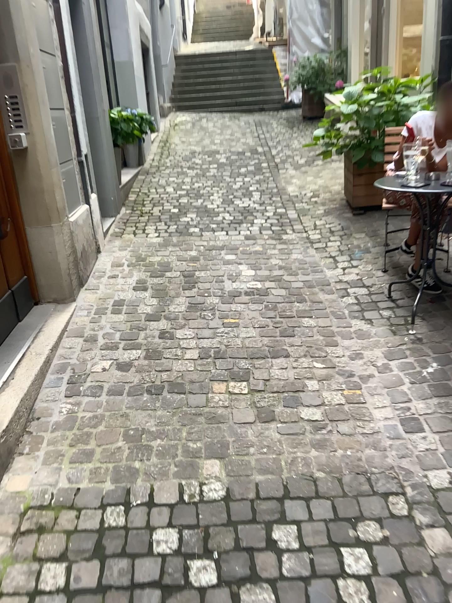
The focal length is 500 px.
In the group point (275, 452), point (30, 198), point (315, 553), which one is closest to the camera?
point (315, 553)

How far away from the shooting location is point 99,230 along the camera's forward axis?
4047 mm

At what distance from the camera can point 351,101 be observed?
3.92 meters

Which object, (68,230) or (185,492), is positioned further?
(68,230)

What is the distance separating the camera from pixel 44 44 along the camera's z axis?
2883mm

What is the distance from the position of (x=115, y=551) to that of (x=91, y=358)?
1.14 meters

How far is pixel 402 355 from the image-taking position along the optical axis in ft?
8.27

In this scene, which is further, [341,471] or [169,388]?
[169,388]

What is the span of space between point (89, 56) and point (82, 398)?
3338 millimetres

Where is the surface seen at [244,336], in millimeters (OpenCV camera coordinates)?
(108, 227, 2730)

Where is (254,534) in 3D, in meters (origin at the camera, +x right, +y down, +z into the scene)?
(0.10, 0.78, 1.64)

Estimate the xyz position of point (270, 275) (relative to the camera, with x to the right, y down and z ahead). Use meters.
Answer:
(0.31, -0.13, 3.44)

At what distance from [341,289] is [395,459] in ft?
4.79

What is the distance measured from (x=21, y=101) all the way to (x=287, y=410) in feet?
7.06

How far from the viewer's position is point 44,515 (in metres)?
1.71

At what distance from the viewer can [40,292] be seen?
297 centimetres

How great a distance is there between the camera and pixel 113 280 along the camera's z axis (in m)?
3.41

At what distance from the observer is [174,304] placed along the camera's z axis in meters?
3.08

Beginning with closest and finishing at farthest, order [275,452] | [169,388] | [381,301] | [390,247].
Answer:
[275,452], [169,388], [381,301], [390,247]

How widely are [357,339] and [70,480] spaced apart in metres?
1.59

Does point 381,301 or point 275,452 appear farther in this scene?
point 381,301

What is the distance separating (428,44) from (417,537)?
13.0 ft

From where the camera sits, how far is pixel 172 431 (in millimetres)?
2082
